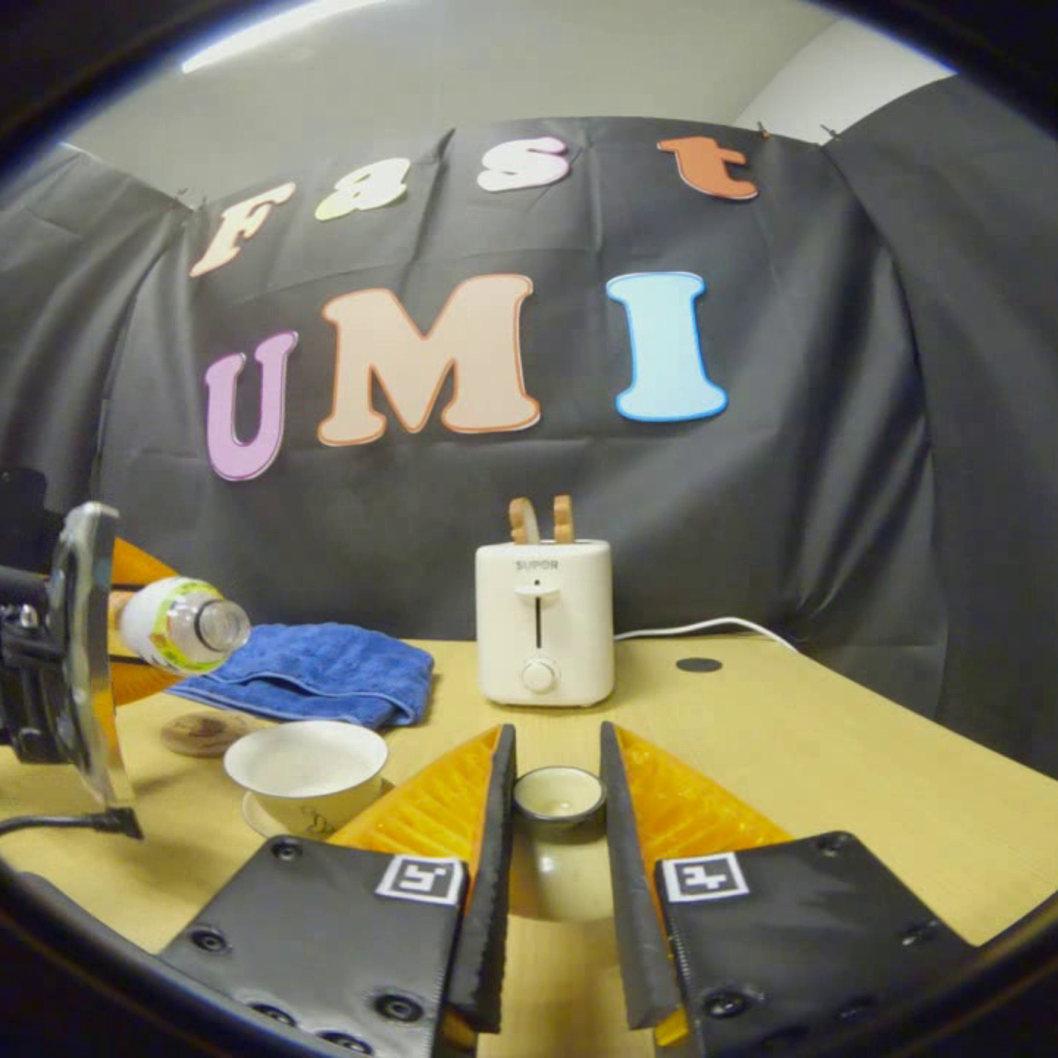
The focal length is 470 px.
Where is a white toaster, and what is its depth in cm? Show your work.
Pixel: (544, 620)
Endpoints: (476, 625), (611, 622)
Apparent size = sqrt((611 - 476)**2 + (625 - 622)**2) = 135 px
Actual size ~ 13.7 cm
Depth = focal length * actual size / apparent size = 470 * 13.7 / 135 = 47.7 cm
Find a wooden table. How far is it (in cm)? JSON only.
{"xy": [869, 764], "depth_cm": 25.5}
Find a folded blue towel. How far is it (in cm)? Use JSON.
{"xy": [312, 673], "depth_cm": 41.4}
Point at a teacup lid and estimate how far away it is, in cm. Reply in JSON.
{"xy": [559, 801], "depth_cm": 11.5}
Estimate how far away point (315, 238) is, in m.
0.772
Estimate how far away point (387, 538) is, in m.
0.809
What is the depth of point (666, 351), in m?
0.755
